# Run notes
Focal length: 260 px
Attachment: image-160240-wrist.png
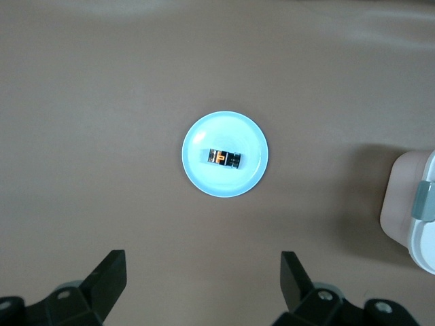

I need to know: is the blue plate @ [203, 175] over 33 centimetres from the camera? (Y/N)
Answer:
Y
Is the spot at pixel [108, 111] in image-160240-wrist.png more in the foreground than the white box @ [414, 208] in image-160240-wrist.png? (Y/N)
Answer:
N
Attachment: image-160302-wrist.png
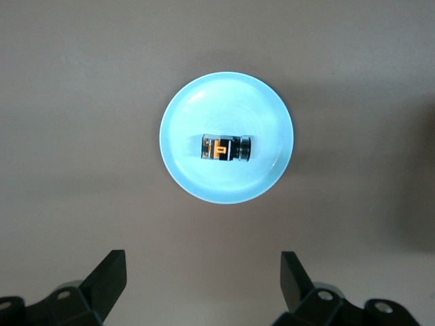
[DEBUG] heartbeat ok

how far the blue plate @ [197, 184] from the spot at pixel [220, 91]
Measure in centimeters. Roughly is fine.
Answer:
14 centimetres
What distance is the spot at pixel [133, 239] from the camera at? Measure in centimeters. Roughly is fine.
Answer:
43 centimetres
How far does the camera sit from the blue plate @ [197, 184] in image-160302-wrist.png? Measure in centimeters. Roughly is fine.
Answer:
40 centimetres
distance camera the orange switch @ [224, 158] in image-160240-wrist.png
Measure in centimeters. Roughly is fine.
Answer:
55 centimetres
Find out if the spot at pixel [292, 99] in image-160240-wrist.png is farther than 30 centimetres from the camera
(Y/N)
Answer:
Y
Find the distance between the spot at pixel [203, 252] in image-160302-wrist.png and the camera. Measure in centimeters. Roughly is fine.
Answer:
44 centimetres
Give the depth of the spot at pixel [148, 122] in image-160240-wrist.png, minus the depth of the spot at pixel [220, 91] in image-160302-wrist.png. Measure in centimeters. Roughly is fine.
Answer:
22 centimetres
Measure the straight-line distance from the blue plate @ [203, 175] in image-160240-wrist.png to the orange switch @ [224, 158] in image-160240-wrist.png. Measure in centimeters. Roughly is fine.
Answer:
7 centimetres
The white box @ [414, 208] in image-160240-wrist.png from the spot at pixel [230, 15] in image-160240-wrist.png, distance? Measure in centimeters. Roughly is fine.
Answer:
52 centimetres
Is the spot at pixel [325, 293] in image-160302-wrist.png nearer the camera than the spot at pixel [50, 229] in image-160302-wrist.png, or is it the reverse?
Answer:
the spot at pixel [325, 293] in image-160302-wrist.png
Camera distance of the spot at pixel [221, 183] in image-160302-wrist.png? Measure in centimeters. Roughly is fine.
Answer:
40 centimetres
